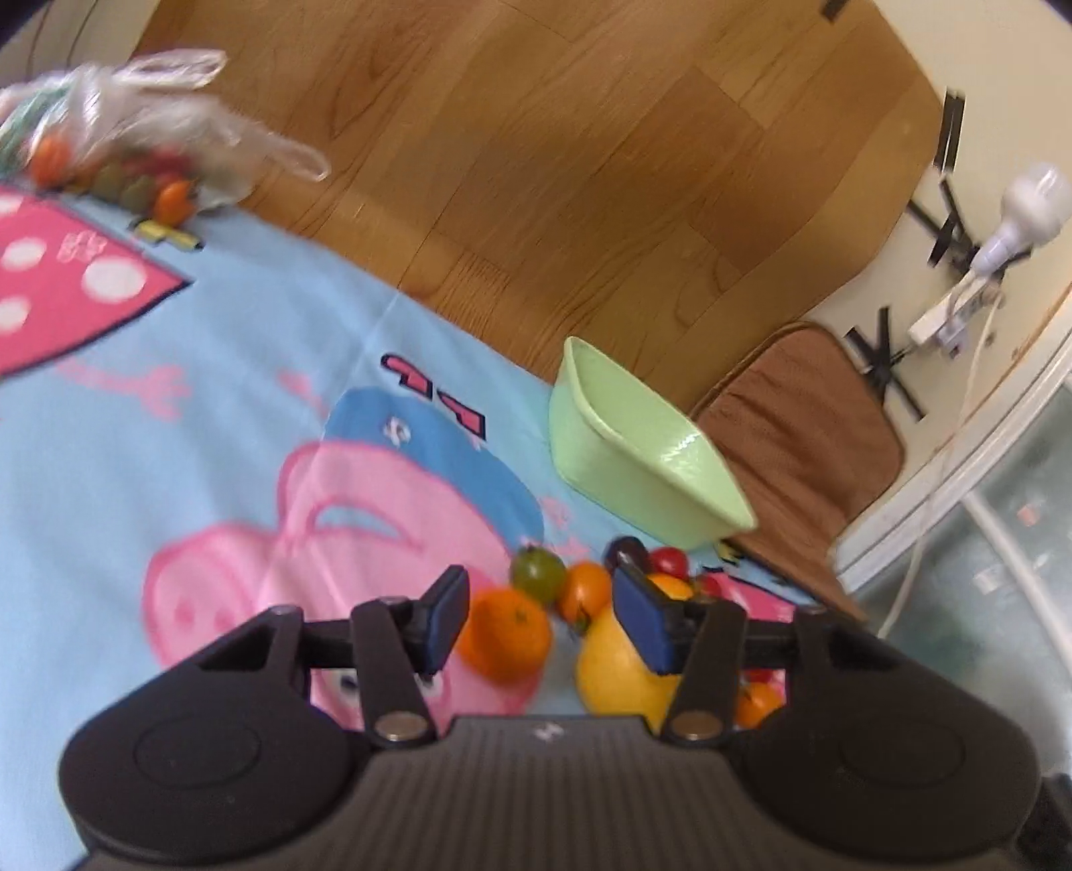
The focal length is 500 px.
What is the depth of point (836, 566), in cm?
73.6
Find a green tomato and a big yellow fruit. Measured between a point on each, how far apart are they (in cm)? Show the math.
Green tomato: at (537, 573), depth ~ 22.0 cm
Big yellow fruit: at (616, 681), depth ~ 18.1 cm
Difference across the image ~ 4.8 cm
Depth difference = 22.0 - 18.1 = 3.9 cm
Total distance = sqrt(difference across the image**2 + depth difference**2) = sqrt(4.8**2 + 3.9**2) = 6.2 cm
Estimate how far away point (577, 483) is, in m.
0.337
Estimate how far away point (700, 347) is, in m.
0.516
